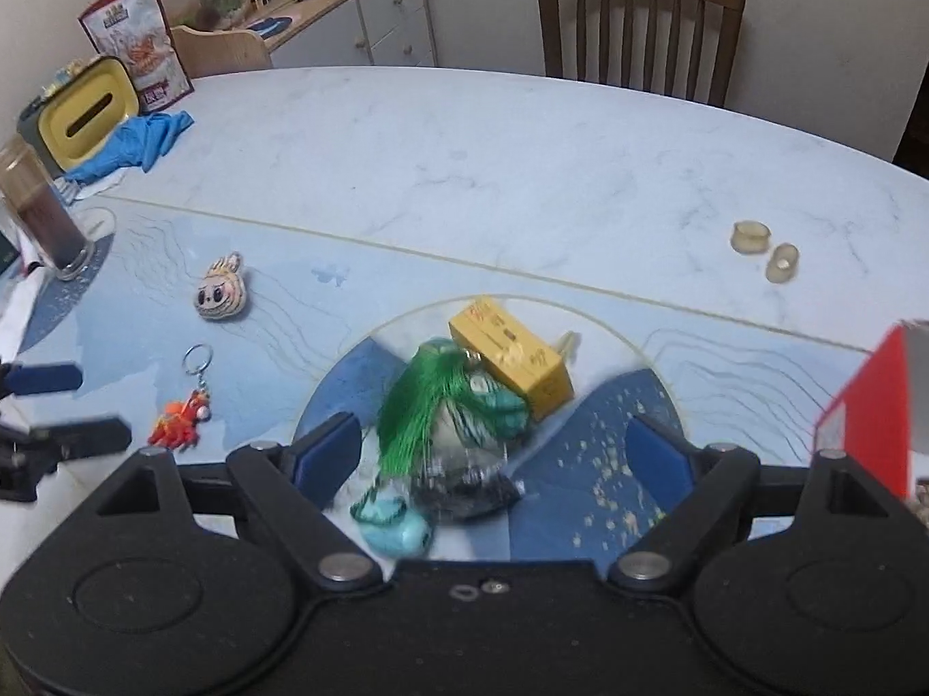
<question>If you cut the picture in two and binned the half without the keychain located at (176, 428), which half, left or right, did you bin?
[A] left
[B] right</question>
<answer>B</answer>
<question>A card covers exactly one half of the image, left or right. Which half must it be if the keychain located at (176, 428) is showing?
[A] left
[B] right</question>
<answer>B</answer>
